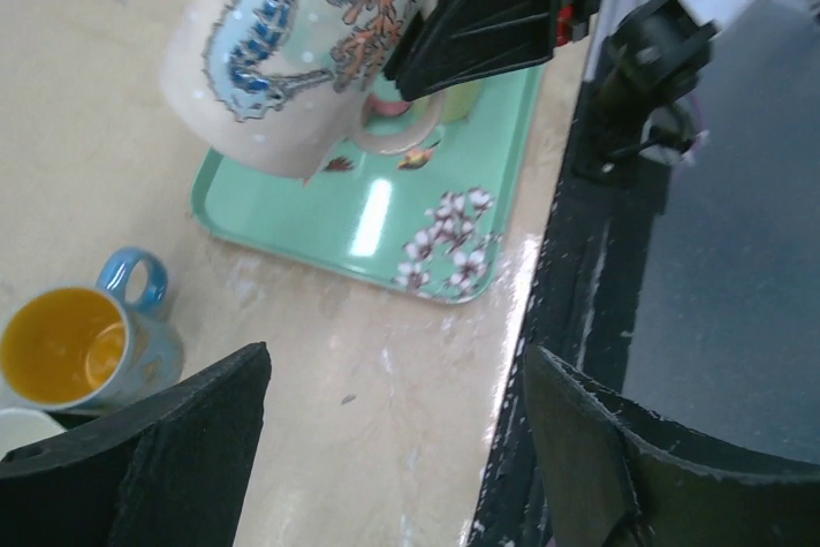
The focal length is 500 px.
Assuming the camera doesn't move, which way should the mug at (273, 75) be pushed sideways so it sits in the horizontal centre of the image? Right
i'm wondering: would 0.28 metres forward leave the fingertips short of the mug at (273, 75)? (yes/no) No
